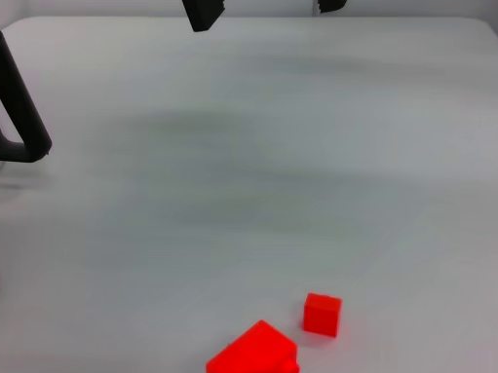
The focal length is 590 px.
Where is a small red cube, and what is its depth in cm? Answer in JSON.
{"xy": [323, 314], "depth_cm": 26.6}
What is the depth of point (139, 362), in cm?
26.0
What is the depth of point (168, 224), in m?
0.354
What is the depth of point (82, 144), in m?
0.452
